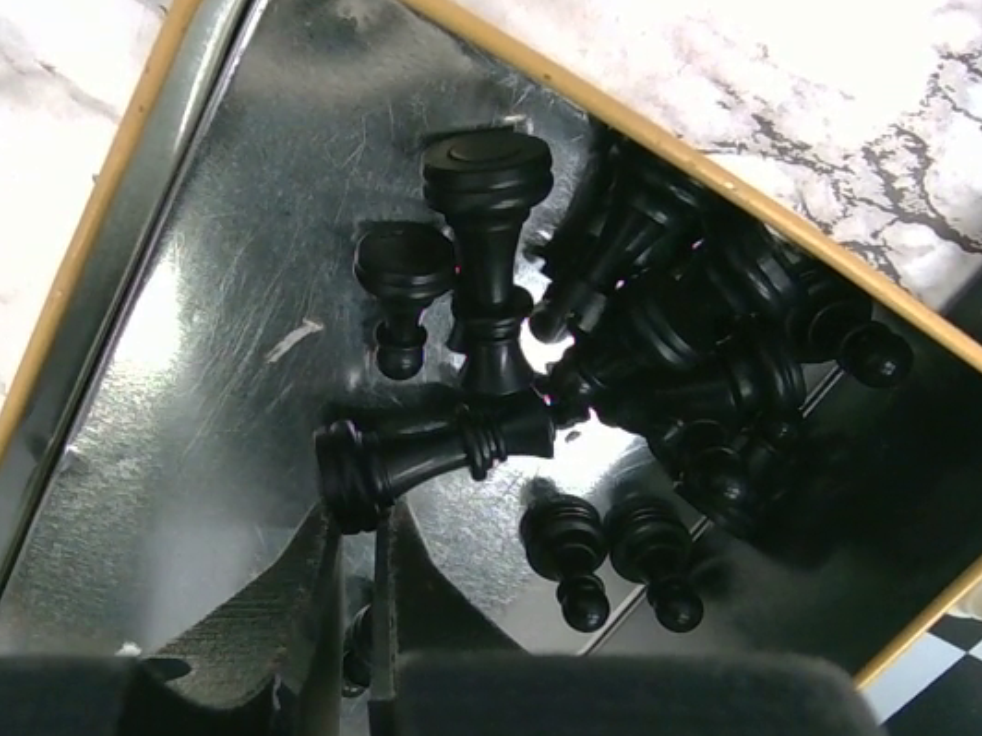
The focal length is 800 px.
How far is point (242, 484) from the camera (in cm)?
14.8
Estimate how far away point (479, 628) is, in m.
0.086
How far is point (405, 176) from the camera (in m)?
0.122
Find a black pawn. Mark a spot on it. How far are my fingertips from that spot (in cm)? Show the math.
Where the fingertips would meet: pixel (363, 516), depth ~ 14.9 cm
Black pawn: pixel (560, 524), depth ~ 15.0 cm
Ahead = object depth - fingertip depth = 15.0 - 14.9 = 0.1 cm
Right of the fingertips ~ 3.7 cm
Down from the fingertips ~ 0.2 cm
Distance = sqrt(ahead**2 + right**2 + down**2) = sqrt(0.1**2 + 3.7**2 + 0.2**2) = 3.7 cm
